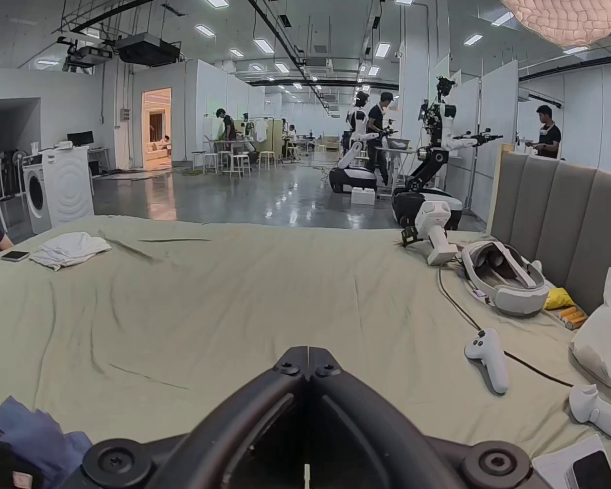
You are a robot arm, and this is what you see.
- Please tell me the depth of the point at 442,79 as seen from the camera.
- approx. 7.0 feet
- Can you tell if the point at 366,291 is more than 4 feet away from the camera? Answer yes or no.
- no
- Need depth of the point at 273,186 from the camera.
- approx. 14.6 feet
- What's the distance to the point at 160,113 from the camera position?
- approx. 20.7 feet
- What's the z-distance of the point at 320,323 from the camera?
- approx. 1.7 feet
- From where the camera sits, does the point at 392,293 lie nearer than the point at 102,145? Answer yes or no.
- yes
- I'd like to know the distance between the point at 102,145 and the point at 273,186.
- approx. 17.5 feet
